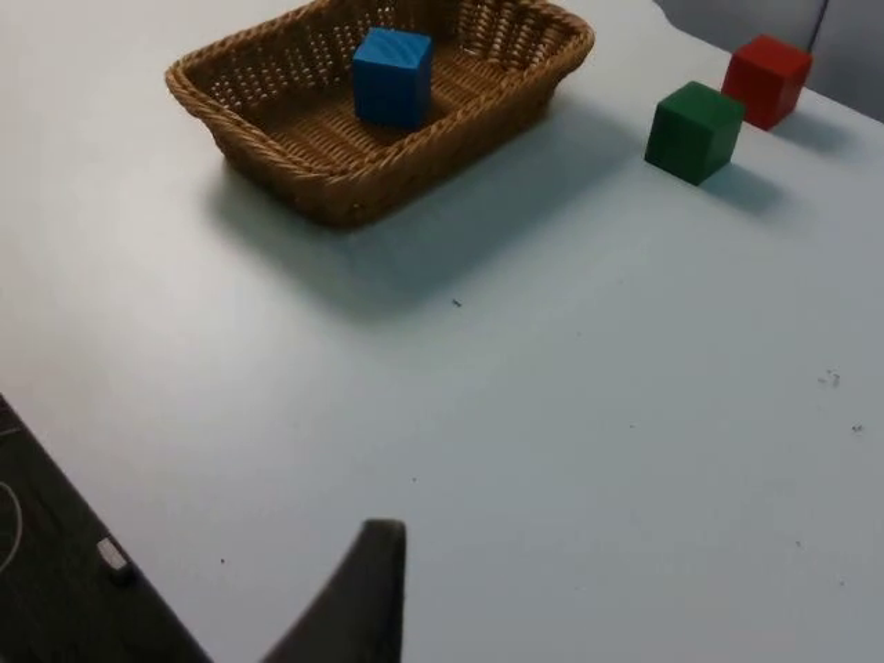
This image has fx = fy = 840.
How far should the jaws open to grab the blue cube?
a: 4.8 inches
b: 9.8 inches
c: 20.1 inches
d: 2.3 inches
d: 2.3 inches
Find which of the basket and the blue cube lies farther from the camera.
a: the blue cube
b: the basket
a: the blue cube
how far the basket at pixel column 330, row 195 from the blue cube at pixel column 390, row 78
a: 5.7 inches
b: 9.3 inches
a: 5.7 inches
